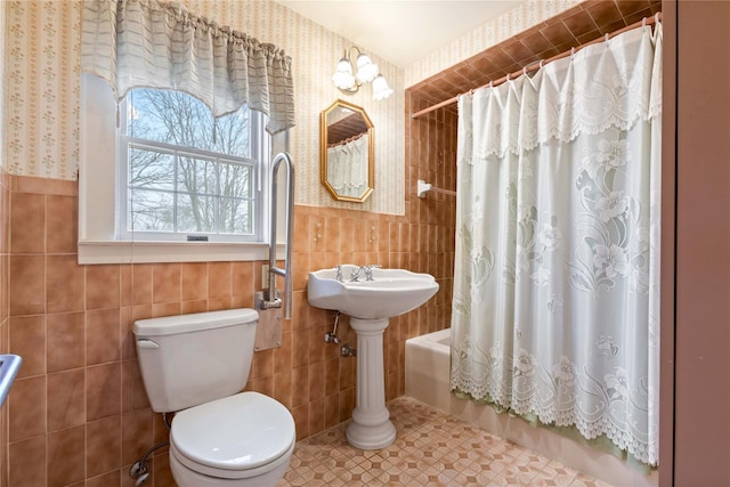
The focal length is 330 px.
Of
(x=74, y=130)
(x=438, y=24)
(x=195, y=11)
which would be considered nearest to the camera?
(x=74, y=130)

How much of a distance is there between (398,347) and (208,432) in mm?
1403

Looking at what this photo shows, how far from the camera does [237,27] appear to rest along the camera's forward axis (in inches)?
61.7

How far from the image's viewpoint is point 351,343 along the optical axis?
6.64 feet

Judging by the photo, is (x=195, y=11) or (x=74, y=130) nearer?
(x=74, y=130)

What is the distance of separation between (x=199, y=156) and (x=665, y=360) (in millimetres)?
1705

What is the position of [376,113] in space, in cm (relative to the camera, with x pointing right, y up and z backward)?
(8, 84, -216)

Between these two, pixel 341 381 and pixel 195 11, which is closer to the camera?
pixel 195 11

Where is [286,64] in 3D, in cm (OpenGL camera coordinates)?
(-40, 91, -169)

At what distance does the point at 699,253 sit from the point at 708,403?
0.15m

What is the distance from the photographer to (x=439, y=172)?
2609 mm

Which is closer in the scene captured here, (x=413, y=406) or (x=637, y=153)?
(x=637, y=153)

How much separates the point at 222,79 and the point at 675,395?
1740 millimetres

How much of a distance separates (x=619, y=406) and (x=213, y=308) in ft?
5.94

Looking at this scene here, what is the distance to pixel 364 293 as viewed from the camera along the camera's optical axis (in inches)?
61.0

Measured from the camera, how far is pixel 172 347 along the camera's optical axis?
1.24 metres

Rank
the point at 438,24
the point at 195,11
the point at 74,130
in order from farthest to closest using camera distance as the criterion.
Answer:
the point at 438,24 > the point at 195,11 > the point at 74,130

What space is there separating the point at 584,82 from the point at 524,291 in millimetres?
1015

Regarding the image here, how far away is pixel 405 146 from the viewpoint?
2332mm

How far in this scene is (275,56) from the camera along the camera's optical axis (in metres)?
1.65

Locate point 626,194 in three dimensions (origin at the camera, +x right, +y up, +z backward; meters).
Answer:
(1.11, 0.21, -1.41)

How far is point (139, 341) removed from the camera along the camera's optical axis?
3.96 ft

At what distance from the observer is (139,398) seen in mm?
1325
